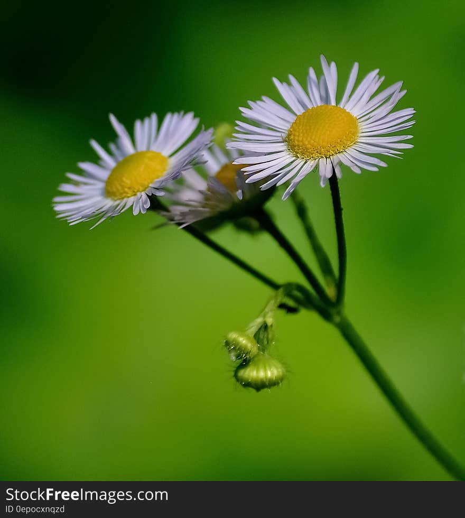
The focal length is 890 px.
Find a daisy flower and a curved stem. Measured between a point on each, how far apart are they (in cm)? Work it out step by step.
Daisy flower: at (322, 128), depth: about 8.7 cm
Curved stem: at (340, 237), depth: about 8.4 cm
Difference across the image: about 1.1 cm
Depth difference = 8.7 - 8.4 = 0.3 cm
Total distance = sqrt(difference across the image^2 + depth difference^2) = sqrt(1.1^2 + 0.3^2) = 1.1 cm
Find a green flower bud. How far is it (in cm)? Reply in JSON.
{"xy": [260, 372], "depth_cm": 8.4}
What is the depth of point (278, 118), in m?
0.092
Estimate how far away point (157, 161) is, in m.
0.096
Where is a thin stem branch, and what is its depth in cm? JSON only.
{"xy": [254, 273], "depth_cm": 9.3}
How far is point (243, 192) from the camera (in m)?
0.090
